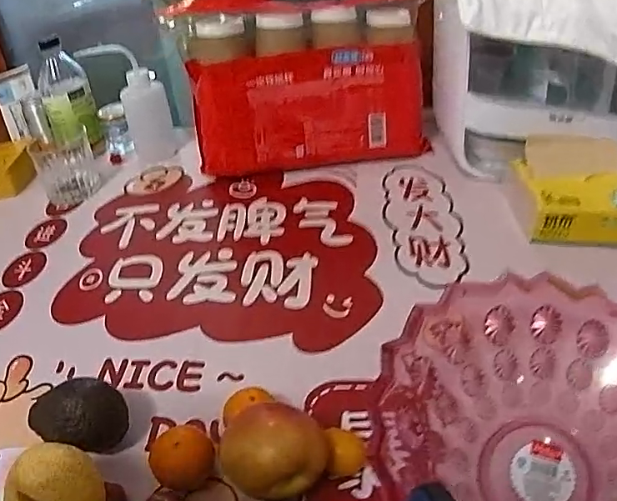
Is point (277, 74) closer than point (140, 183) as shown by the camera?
Yes

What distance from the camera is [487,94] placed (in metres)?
0.536

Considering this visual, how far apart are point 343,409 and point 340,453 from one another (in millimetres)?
56

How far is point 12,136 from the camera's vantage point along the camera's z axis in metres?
0.722

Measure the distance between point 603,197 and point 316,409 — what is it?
39.0 cm

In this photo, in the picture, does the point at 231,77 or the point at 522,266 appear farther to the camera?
the point at 231,77

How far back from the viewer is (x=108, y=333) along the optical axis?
430 millimetres

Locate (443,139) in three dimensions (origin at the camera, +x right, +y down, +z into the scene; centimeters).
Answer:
(19.3, -15.9, 69.6)

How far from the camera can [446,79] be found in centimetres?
58.9

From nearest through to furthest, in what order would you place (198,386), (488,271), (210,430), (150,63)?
1. (210,430)
2. (198,386)
3. (488,271)
4. (150,63)

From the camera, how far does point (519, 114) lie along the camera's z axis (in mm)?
531

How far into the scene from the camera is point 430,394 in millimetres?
333

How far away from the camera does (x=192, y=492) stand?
1.025 ft

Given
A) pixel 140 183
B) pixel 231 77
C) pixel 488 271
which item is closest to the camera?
pixel 488 271

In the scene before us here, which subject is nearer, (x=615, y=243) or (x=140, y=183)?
(x=615, y=243)

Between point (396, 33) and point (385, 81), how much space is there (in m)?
0.062

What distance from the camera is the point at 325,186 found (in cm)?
60.6

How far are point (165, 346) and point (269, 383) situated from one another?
3.94 inches

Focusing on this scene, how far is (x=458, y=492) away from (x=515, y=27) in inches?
17.01

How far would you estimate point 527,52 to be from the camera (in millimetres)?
512

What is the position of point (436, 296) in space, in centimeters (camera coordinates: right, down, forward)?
(11.8, 3.9, 45.9)

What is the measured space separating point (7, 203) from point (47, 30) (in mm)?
298

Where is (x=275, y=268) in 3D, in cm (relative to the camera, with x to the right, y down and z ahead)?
(-3.2, 1.7, 49.4)
